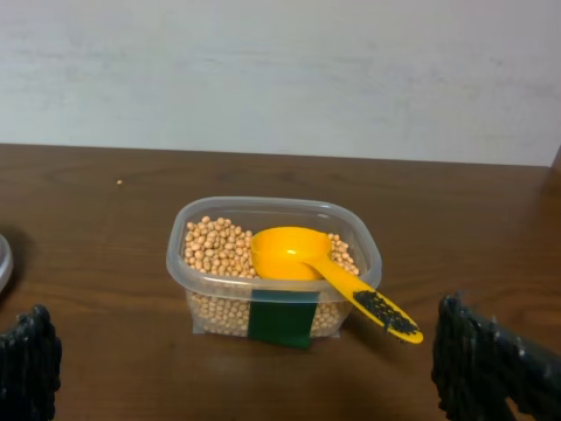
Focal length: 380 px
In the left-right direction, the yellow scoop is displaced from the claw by 1.7 inches to the right.
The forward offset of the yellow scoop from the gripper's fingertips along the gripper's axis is 7.9 inches.
